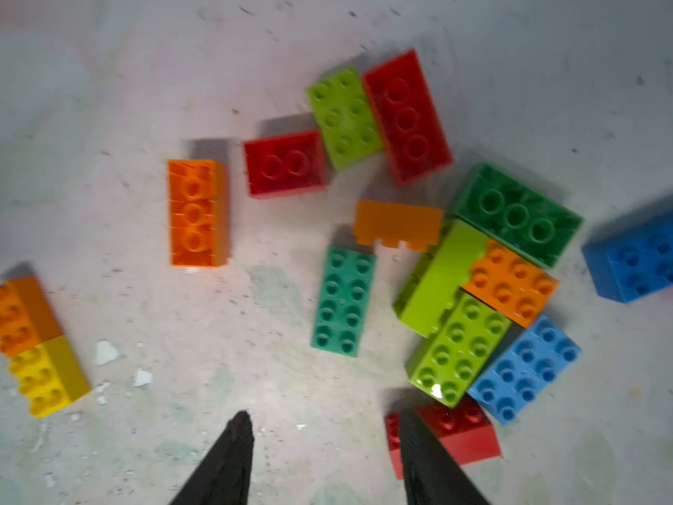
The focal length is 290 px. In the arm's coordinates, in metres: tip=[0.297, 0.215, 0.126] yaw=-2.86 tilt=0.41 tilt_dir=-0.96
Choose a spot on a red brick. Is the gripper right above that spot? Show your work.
Red brick: pixel (459, 431)
Where the gripper would land: (340, 327)
Offset right in the image ≈ 0.074 m
Offset up in the image ≈ -0.055 m
Image right, in the arm's axes = (cos(yaw), sin(yaw)) = (cos(-2.86), sin(-2.86)) = (-0.961, -0.278)
Image up, in the arm's axes = (-sin(yaw), cos(yaw)) = (0.278, -0.961)
Move = offset right × image right + offset up × image up = 0.074 × (-0.961, -0.278) + (-0.055) × (0.278, -0.961) = (-0.086, 0.032) m
Target = tip + move = (0.297, 0.215) + (-0.086, 0.032) = (0.211, 0.247) m
Distance to move = √((-0.086)² + 0.032²) = 0.092 m
Lined up (within 0.02 m)? 0.092 ≥ 0.02, so no
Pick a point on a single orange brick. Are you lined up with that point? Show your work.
Single orange brick: pixel (197, 213)
Where the gripper would land: (340, 327)
Offset right in the image ≈ -0.100 m
Offset up in the image ≈ 0.069 m
Image right, in the arm's axes = (cos(yaw), sin(yaw)) = (cos(-2.86), sin(-2.86)) = (-0.961, -0.278)
Image up, in the arm's axes = (-sin(yaw), cos(yaw)) = (0.278, -0.961)
Move = offset right × image right + offset up × image up = -0.100 × (-0.961, -0.278) + 0.069 × (0.278, -0.961) = (0.115, -0.039) m
Target = tip + move = (0.297, 0.215) + (0.115, -0.039) = (0.412, 0.176) m
Distance to move = √(0.115² + (-0.039)²) = 0.121 m
Lined up (within 0.02 m)? 0.121 ≥ 0.02, so no
